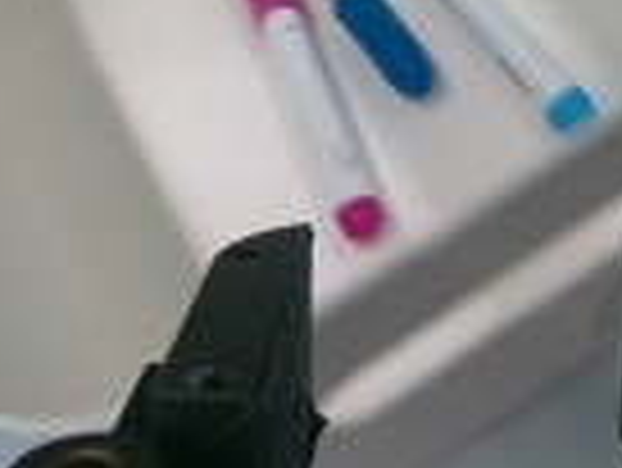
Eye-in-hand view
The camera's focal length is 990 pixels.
Question: Is the spot at 106,24 or is the spot at 15,283 the farther one from the camera?
Answer: The spot at 106,24

Question: Is the spot at 120,274 or is the spot at 102,447 the farther one from the camera?
Answer: The spot at 120,274

Question: Is the spot at 274,161 or is the spot at 606,456 the farther one from the camera?
Answer: The spot at 274,161

Question: How far are the spot at 106,24 and the spot at 274,161 from each other? Roughly is fine.
Answer: 9 centimeters

Question: distance from camera to the spot at 533,106? Roughly is fine.
Answer: 31 centimeters

Question: Measure the spot at 120,274 to the spot at 533,106, straight line. Roughly is fine.
Answer: 14 centimeters

